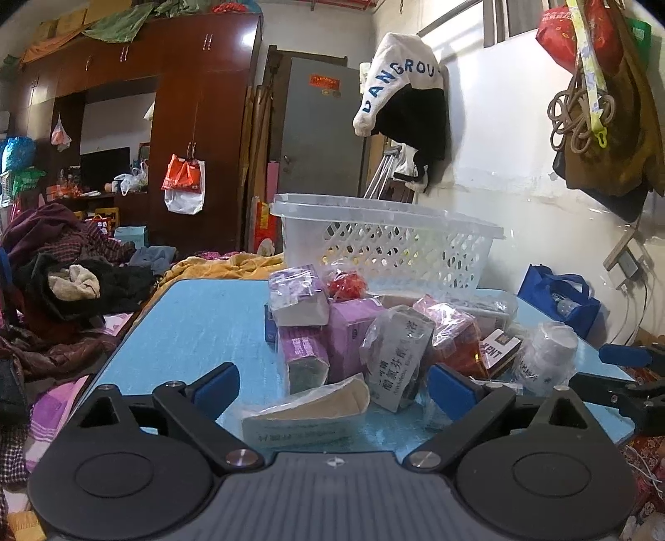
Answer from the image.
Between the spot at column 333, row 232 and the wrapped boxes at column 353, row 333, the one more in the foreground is the wrapped boxes at column 353, row 333.
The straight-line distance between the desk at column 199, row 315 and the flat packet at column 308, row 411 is 22.7 cm.
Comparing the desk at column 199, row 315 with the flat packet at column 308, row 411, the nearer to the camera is the flat packet.
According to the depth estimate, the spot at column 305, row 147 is 253.3 cm from the camera.
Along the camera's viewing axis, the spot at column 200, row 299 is 38.0 cm out.
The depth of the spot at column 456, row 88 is 117.5 cm.
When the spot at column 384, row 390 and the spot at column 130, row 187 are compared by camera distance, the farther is the spot at column 130, row 187.
